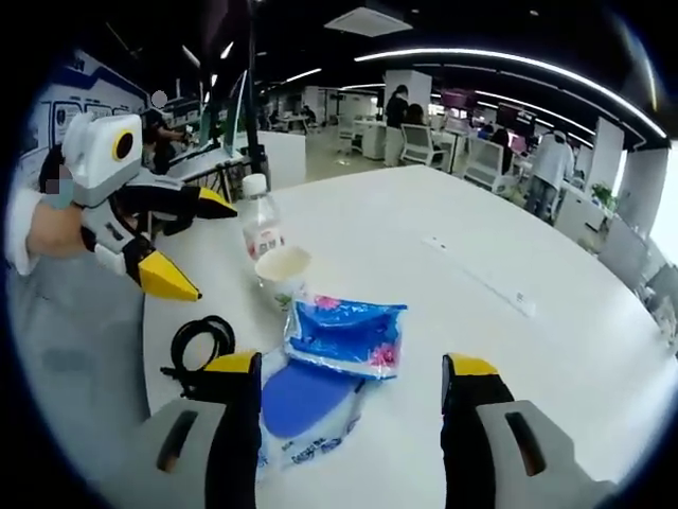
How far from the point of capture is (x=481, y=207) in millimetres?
654

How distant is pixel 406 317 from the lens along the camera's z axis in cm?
30.9

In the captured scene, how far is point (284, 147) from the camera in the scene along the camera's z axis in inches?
72.20

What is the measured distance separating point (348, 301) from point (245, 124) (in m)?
0.65

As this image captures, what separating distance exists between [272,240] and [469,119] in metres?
3.70

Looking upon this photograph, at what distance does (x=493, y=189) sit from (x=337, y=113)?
4.62m

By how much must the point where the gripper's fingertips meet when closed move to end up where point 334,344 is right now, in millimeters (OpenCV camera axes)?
(-27, 43, 116)

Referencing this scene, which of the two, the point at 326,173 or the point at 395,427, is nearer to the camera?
the point at 395,427

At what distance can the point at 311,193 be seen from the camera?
67.2 cm

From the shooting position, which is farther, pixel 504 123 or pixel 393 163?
pixel 393 163

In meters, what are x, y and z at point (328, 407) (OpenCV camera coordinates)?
(-0.020, 0.158, 0.199)

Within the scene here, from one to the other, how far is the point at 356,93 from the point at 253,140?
547.9 centimetres

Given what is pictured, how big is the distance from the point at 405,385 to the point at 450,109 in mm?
3690

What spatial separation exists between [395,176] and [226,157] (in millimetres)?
619

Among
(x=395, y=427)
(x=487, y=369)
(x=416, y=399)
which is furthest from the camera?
(x=416, y=399)

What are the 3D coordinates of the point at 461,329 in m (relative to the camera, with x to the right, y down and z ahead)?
(0.166, 0.105, 0.289)

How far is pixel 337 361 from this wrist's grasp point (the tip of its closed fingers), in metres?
0.12

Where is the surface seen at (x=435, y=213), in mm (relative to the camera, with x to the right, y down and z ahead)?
(243, -123, 582)

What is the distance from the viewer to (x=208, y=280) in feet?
1.17

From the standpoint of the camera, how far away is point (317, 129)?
4910 mm

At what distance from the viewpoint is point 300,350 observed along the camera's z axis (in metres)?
0.24

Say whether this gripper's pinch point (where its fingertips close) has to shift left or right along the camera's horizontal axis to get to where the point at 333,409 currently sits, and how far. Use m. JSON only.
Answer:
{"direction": "left", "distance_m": 0.027}

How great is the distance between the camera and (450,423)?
65mm

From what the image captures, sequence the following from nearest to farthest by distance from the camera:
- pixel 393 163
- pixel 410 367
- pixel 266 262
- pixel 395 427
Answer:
pixel 395 427 → pixel 410 367 → pixel 266 262 → pixel 393 163

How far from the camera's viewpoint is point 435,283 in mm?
365

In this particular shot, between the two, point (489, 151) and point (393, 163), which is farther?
point (393, 163)

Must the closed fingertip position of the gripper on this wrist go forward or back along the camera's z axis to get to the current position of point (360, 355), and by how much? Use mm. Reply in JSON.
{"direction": "forward", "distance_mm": 102}
